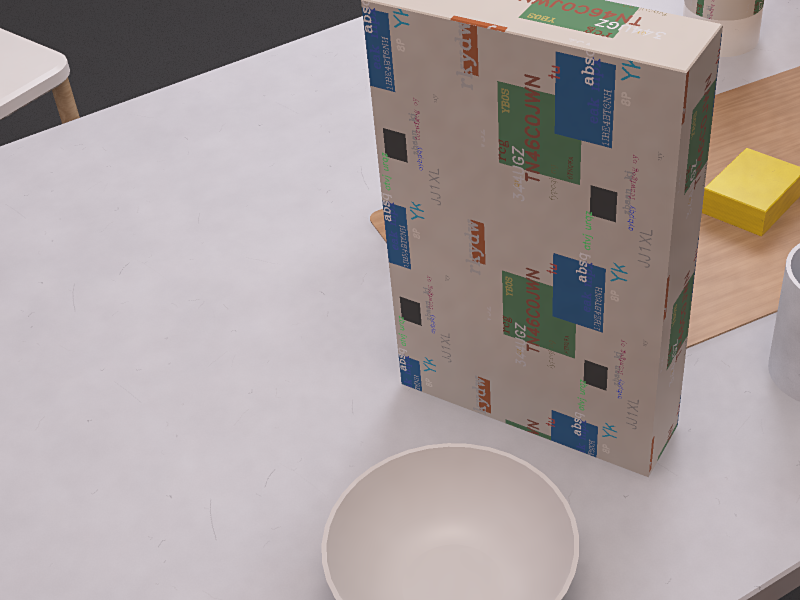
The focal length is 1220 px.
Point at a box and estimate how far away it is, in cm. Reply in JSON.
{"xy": [544, 208], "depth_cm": 71.1}
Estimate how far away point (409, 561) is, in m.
0.77
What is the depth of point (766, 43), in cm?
120.7
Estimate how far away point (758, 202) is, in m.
0.97
